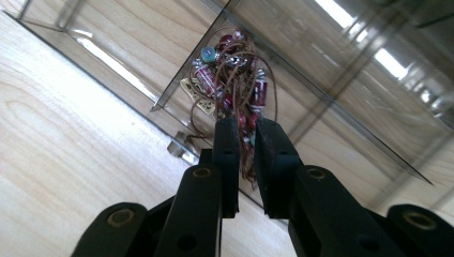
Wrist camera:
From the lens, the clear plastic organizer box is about 13.5cm away.
